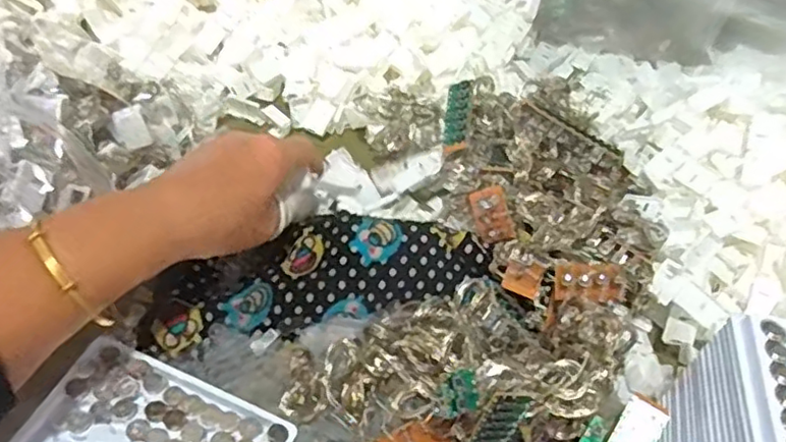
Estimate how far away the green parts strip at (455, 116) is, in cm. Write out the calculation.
Edges: (462, 80), (452, 145)
Real size ≈ 5.1 cm
Apparent size = sqrt((462 - 452)^2 + (145 - 80)^2) = 66 px
Focal length ≈ 640 px
Distance = focal length * real size / apparent size = 640 * 5.1 / 66 = 49.5 cm
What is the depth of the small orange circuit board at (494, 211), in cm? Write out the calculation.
Edges: (481, 189), (500, 241)
Real size ≈ 3.6 cm
Apparent size = sqrt((500 - 481)^2 + (241 - 189)^2) = 55 px
Distance = focal length * real size / apparent size = 640 * 3.6 / 55 = 41.9 cm
